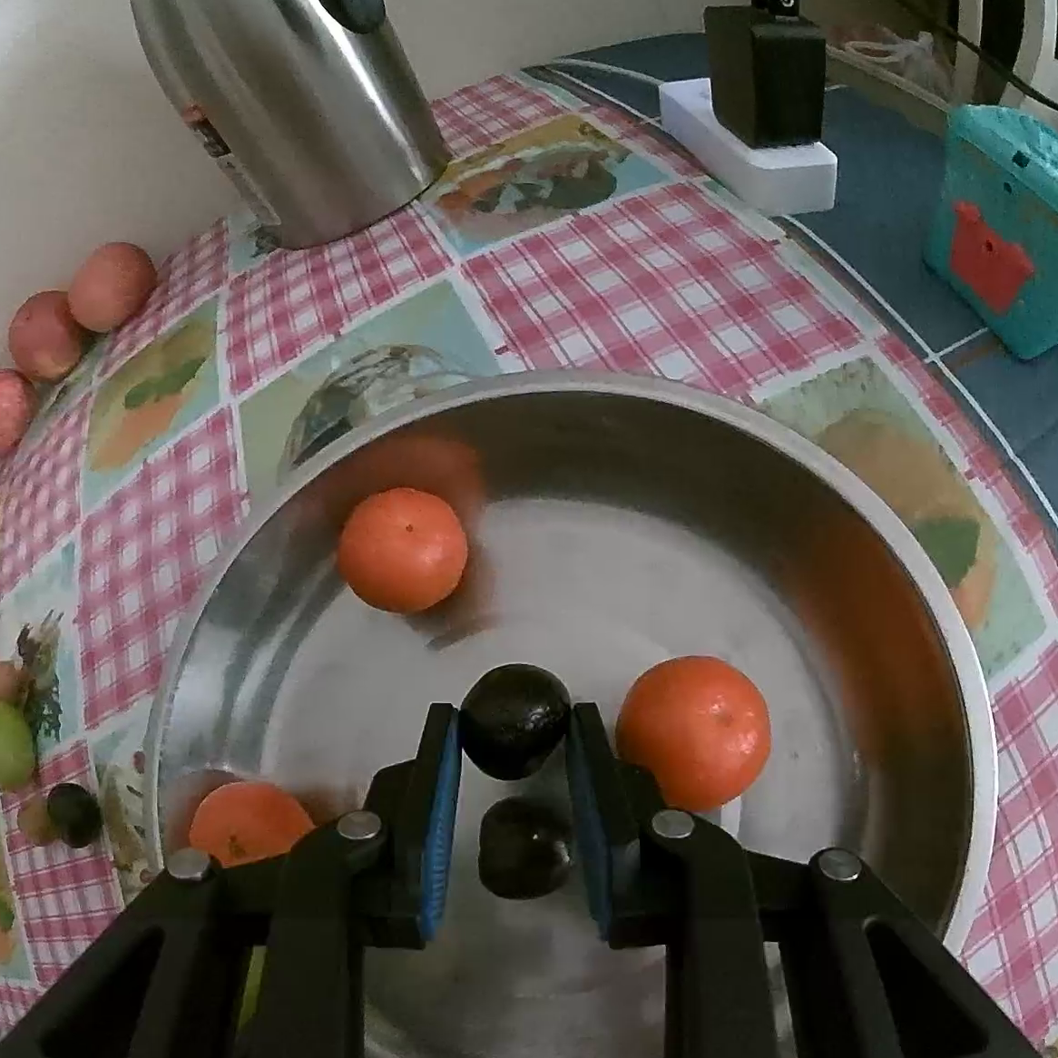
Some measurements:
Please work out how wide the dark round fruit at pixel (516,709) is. 2.2 cm
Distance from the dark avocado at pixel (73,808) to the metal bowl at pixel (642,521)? 25.1 cm
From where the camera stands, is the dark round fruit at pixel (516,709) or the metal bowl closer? the dark round fruit
